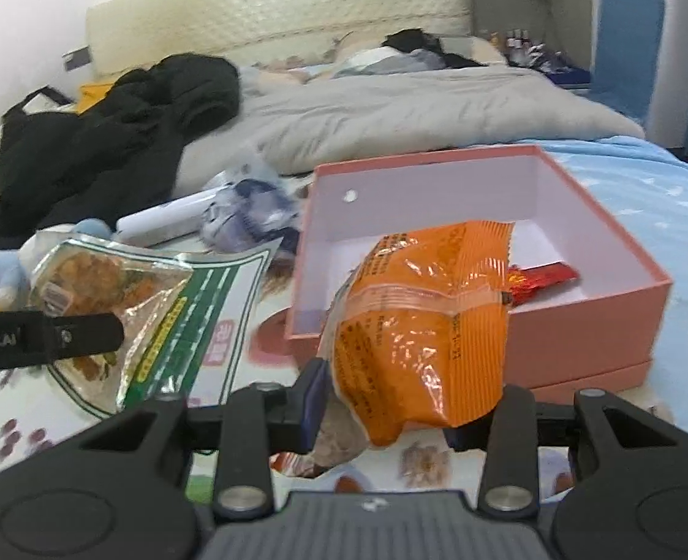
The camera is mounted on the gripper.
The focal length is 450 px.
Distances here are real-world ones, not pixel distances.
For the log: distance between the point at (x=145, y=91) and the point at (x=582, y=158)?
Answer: ~964 mm
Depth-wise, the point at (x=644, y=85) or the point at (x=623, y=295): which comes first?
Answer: the point at (x=623, y=295)
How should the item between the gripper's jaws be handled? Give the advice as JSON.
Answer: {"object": "orange packet", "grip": "gentle but secure", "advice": "Avoid squeezing hard, as the packaging could burst or its contents could be crushed."}
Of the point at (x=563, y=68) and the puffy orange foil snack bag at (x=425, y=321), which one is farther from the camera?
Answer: the point at (x=563, y=68)
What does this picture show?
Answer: A gripper holds a packet in front of an open box, with a messy bed covered in clothes and bedding behind.
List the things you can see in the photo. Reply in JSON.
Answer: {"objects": ["robot gripper", "orange snack packet", "open pink box", "small red packet", "green and white food package", "printed cloth", "black clothing", "grey bedding", "light blue bedding", "cream headboard"]}
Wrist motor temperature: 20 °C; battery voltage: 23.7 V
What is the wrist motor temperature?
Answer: The wrist motor temperature is 20 °C.
